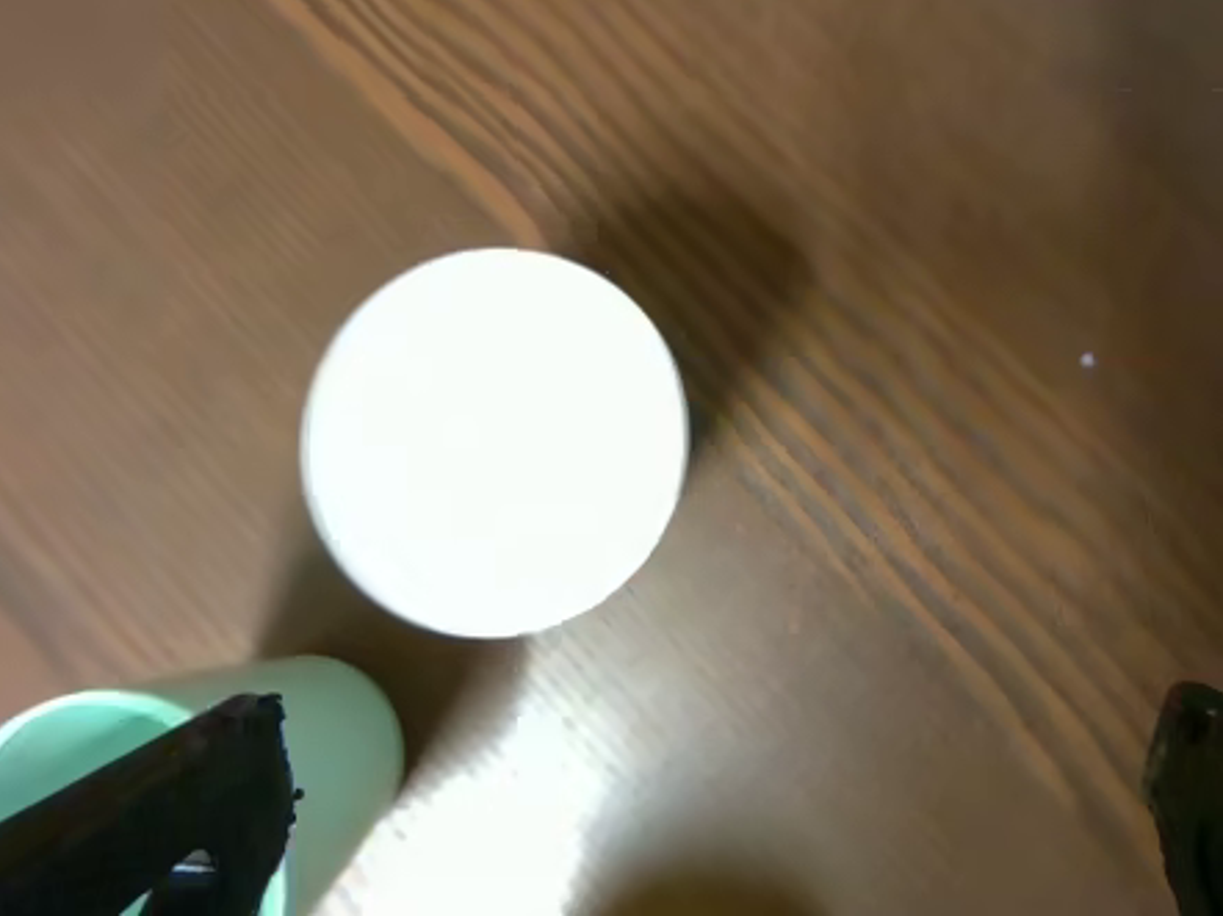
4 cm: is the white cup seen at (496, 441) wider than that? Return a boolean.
true

